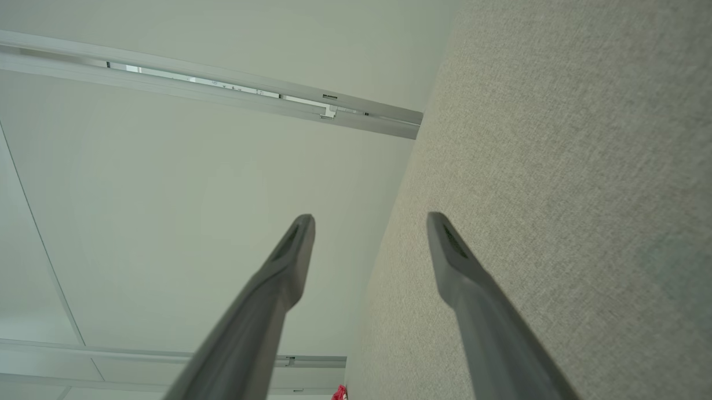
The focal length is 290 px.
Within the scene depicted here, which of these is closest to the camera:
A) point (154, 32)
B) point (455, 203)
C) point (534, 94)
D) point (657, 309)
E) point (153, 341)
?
point (657, 309)

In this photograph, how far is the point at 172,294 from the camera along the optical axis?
835mm

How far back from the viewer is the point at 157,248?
2.495 ft

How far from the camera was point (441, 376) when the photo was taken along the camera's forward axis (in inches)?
9.11

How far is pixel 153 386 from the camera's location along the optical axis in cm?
101.6

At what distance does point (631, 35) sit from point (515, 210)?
0.10 m

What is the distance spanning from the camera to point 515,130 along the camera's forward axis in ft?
0.63

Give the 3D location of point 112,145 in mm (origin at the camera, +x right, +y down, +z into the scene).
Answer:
(-549, -124, 631)

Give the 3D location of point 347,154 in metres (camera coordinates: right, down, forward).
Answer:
(-0.022, -0.115, 0.733)

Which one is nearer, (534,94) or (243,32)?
(534,94)

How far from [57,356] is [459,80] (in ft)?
4.59

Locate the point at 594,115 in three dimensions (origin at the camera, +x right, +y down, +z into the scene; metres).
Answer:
(0.119, -0.042, 0.137)

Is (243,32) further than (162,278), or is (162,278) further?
(162,278)

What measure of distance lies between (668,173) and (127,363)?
53.06 inches

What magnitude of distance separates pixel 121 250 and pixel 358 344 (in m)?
0.68

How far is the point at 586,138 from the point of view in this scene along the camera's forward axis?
0.14 m

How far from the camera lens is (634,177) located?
0.12 m

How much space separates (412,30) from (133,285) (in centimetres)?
99.4

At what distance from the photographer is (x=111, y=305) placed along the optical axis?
82.7 cm

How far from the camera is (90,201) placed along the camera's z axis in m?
0.68

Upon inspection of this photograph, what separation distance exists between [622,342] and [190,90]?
2.422 ft

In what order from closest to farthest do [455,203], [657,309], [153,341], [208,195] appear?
[657,309]
[455,203]
[208,195]
[153,341]

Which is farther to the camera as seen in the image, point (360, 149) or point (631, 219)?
point (360, 149)
